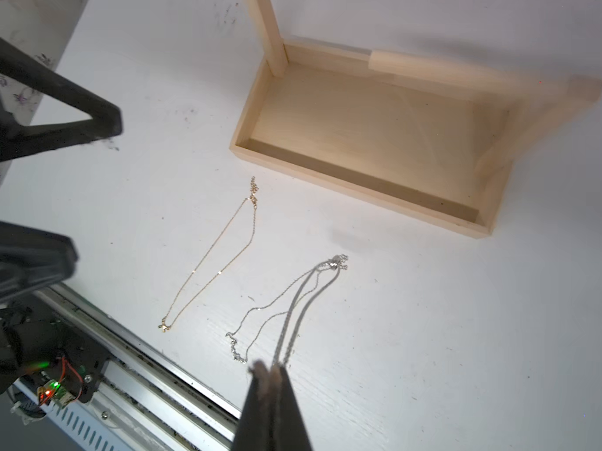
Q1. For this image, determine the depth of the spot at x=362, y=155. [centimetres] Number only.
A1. 37.8

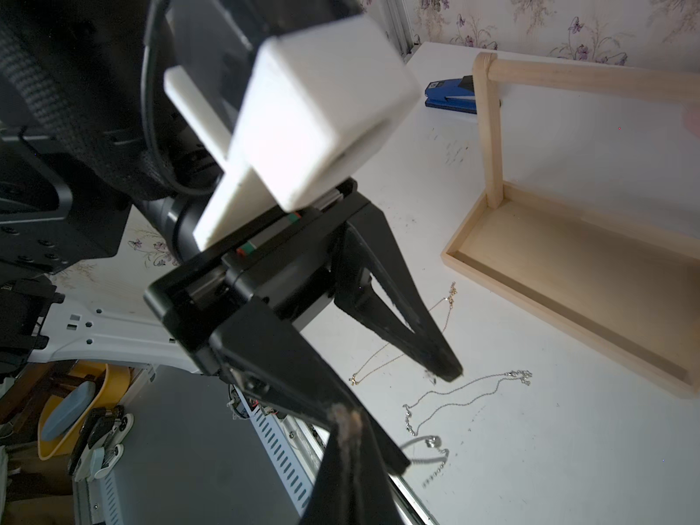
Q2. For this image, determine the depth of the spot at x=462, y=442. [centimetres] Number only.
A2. 39.4

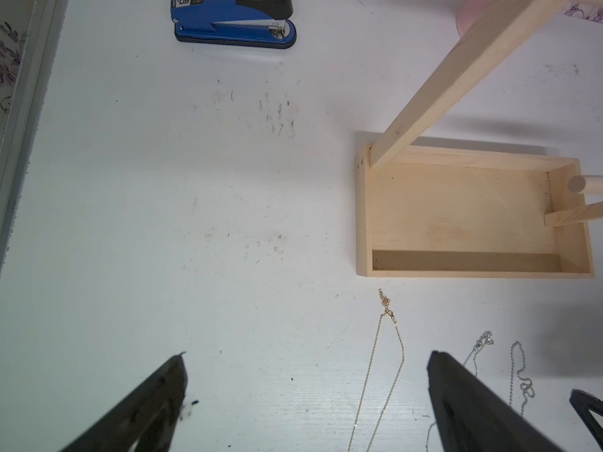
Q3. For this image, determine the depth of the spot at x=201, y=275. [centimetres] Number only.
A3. 30.0

